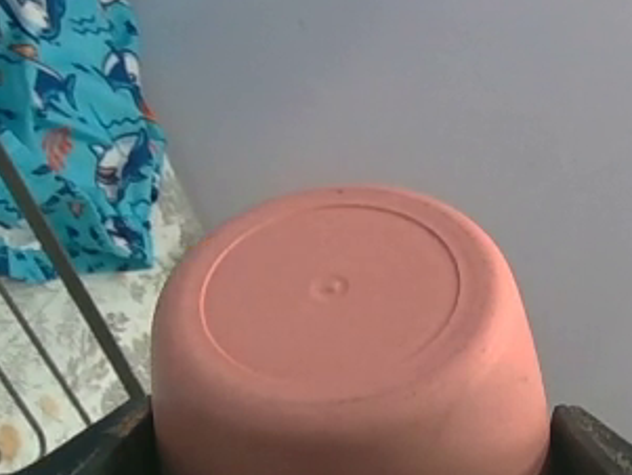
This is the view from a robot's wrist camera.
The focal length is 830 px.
Q: distance between the surface at (357,32) and the surface at (402,192)? Use metres. Just the number.
0.64
Tell me the distance between the camera and the surface at (47,310). Use metres. Just the number.
0.57
Given the surface at (496,305) and the surface at (357,32), return the one closer to the camera.
surface at (496,305)
Work out how far the surface at (595,324) is from the camera's viewpoint. Use metres. Just the number.
0.80
